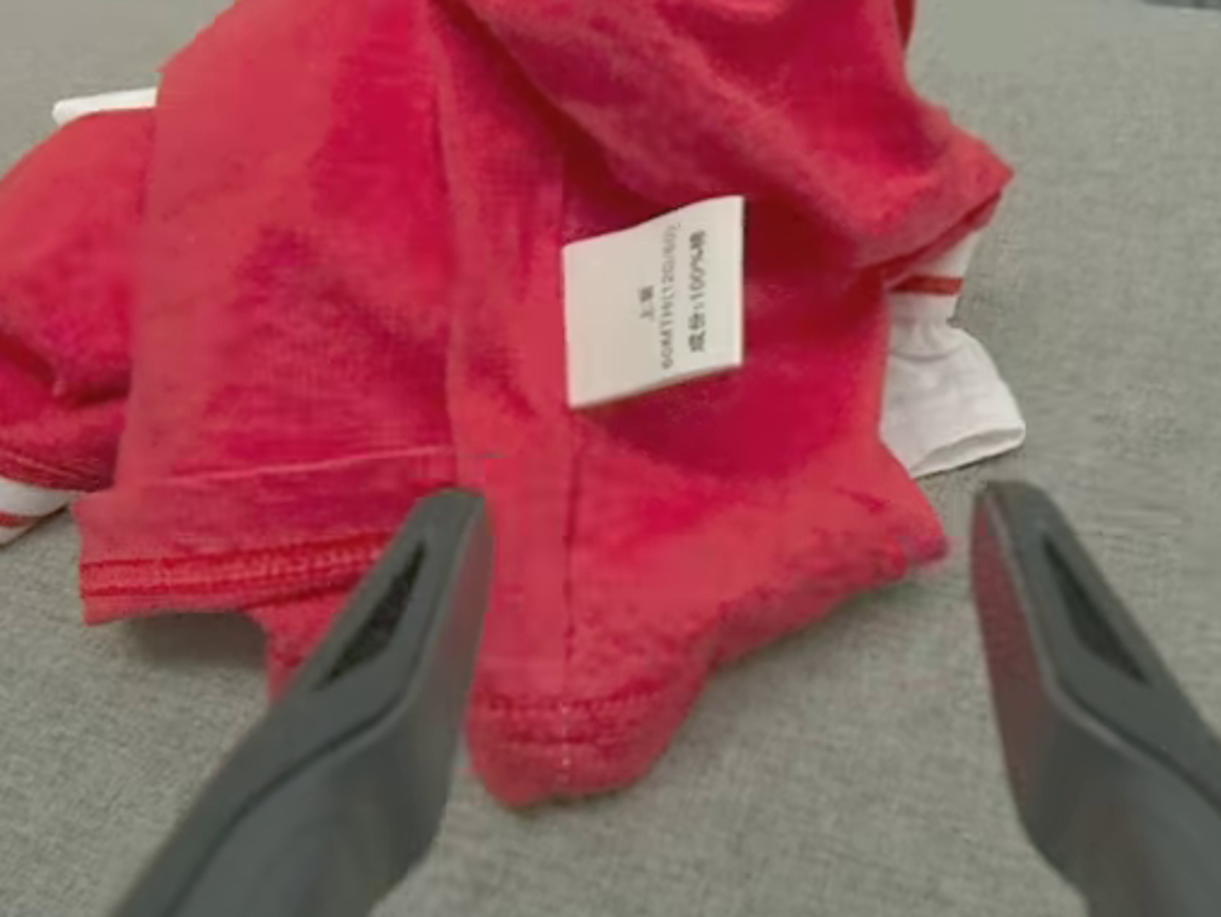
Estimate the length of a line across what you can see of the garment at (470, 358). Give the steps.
Actual size ≈ 15.2 cm
Edge pixels: (90, 619), (903, 63)
Apparent size = √((903 − 90)² + (619 − 63)²) = 985 px
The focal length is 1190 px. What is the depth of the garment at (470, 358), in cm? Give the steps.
Depth = focal length × actual size ÷ apparent size = 1190 × 15.2 ÷ 985 = 18.4 cm
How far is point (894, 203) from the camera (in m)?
0.18
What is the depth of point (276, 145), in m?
0.19
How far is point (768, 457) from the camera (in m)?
0.18
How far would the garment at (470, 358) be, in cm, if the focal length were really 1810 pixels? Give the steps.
Depth = focal length × actual size ÷ apparent size = 1810 × 15.2 ÷ 985 = 27.9 cm
